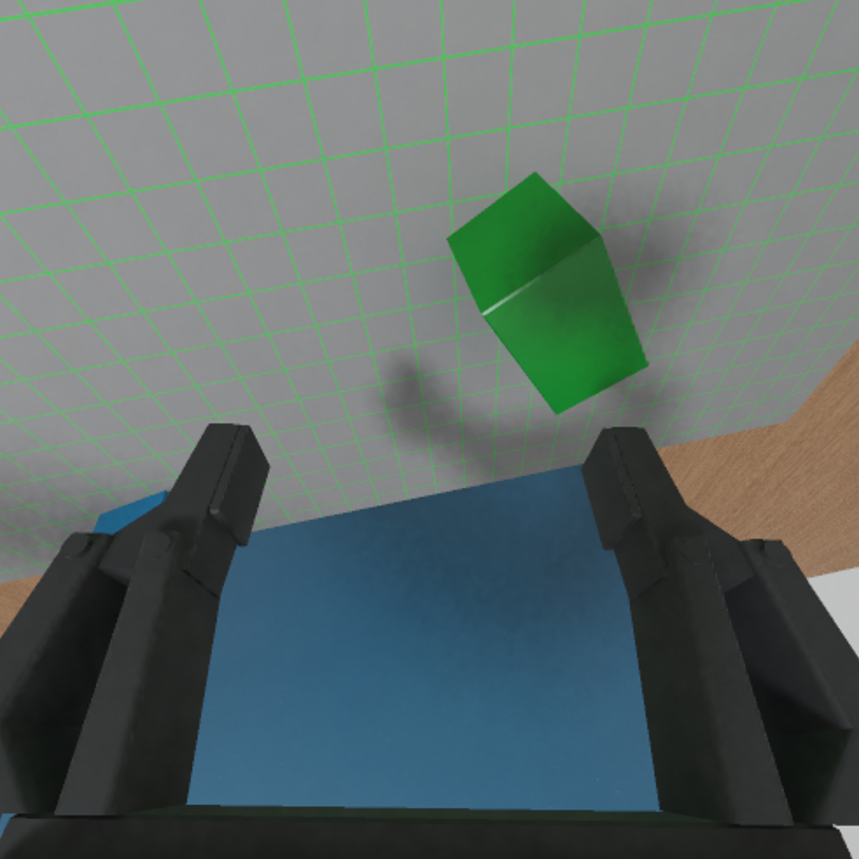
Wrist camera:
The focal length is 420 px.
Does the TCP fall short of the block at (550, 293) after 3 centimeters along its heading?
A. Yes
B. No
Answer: A
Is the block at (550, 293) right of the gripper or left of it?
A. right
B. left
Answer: A
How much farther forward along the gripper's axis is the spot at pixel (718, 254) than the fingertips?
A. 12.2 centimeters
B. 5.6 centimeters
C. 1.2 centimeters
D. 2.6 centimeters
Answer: A
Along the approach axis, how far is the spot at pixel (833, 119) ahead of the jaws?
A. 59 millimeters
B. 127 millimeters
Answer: B
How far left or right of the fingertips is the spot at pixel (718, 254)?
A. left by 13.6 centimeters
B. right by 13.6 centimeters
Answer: B
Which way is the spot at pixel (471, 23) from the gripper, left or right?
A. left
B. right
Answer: B
